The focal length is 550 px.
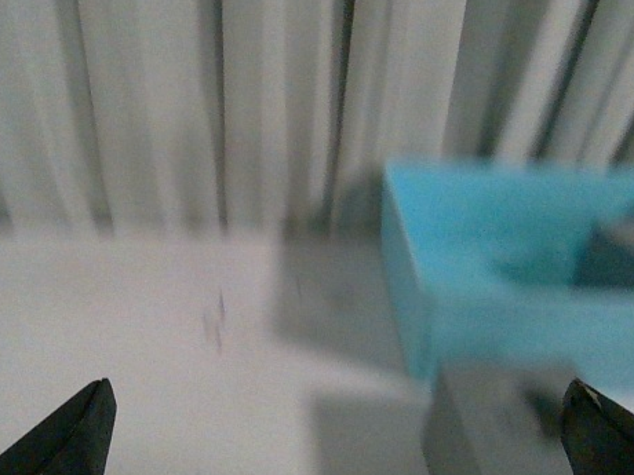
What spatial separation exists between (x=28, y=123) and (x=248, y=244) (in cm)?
26.4

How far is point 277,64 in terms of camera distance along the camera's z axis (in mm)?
536

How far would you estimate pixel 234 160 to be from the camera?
59.2cm

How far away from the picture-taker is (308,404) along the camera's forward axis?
431 mm

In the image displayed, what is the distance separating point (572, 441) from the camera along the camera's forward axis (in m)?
0.098

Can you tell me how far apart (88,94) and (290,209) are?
24.6 centimetres

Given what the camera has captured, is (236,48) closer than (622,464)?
No

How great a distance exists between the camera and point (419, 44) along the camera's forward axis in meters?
0.532

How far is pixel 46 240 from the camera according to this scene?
2.017 feet

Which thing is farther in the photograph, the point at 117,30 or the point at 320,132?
the point at 320,132

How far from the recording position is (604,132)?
60.1 centimetres

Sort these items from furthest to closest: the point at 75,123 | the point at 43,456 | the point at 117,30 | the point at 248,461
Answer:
1. the point at 75,123
2. the point at 117,30
3. the point at 248,461
4. the point at 43,456

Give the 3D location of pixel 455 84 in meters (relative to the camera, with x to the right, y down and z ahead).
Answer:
(0.140, -0.155, 0.580)

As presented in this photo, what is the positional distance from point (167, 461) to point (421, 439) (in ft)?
0.608

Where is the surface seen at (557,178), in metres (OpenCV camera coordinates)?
(0.254, -0.062, 0.605)

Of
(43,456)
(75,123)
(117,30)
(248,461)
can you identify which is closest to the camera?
(43,456)

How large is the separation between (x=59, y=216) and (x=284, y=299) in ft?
0.955

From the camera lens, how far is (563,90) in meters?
0.598

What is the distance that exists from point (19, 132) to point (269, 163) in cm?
26.2

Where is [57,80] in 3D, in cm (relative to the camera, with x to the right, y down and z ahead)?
(-26.0, -15.7, 53.9)

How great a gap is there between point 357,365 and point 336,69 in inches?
11.22

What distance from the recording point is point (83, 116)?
56.7 cm

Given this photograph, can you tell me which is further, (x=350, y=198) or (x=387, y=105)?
(x=350, y=198)
